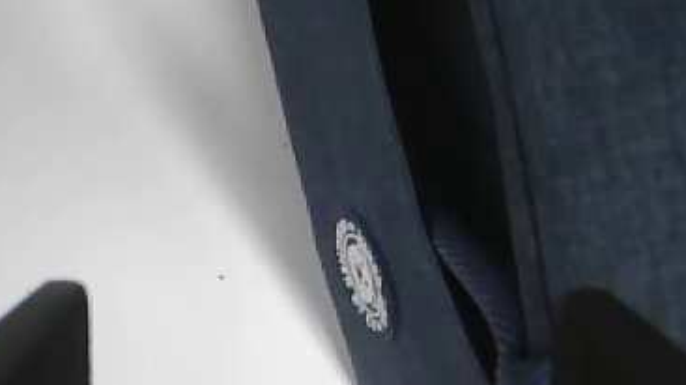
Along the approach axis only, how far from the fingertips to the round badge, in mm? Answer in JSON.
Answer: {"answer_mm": 87}
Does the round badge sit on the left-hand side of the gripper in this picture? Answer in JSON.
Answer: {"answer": false}
